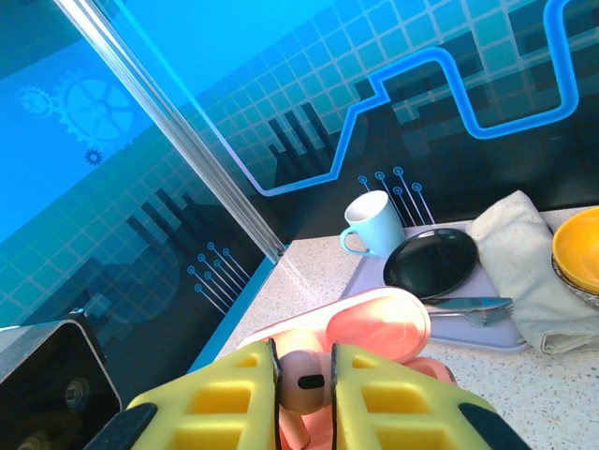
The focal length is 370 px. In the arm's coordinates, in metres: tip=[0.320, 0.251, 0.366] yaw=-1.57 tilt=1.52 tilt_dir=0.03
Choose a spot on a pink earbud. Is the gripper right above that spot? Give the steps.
Pink earbud: pixel (304, 379)
Where the gripper would land: (306, 365)
Gap right in the picture: about 0.003 m
Gap up in the picture: about -0.009 m
Picture right, in the arm's axes = (cos(yaw), sin(yaw)) = (cos(-1.57), sin(-1.57)) = (0.001, -1.000)
Picture up, in the arm's axes = (-sin(yaw), cos(yaw)) = (1.000, 0.001)
Move = gap right * picture right + gap up * picture up = 0.003 * (0.001, -1.000) + (-0.009) * (1.000, 0.001) = (-0.009, -0.003) m
Goal = tip + move = (0.320, 0.251) + (-0.009, -0.003) = (0.311, 0.248) m
Length of the move = sqrt((-0.009)^2 + (-0.003)^2) = 0.009 m
Lined up (within 0.02 m)? 0.009 < 0.02, so yes
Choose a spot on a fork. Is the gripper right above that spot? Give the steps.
Fork: pixel (481, 319)
Where the gripper would land: (306, 365)
Gap right in the picture: about 0.059 m
Gap up in the picture: about 0.287 m
Picture right, in the arm's axes = (cos(yaw), sin(yaw)) = (cos(-1.57), sin(-1.57)) = (0.001, -1.000)
Picture up, in the arm's axes = (-sin(yaw), cos(yaw)) = (1.000, 0.001)
Move = gap right * picture right + gap up * picture up = 0.059 * (0.001, -1.000) + 0.287 * (1.000, 0.001) = (0.287, -0.059) m
Goal = tip + move = (0.320, 0.251) + (0.287, -0.059) = (0.607, 0.192) m
Length of the move = sqrt(0.287^2 + (-0.059)^2) = 0.293 m
Lined up (within 0.02 m)? 0.293 >= 0.02, so no
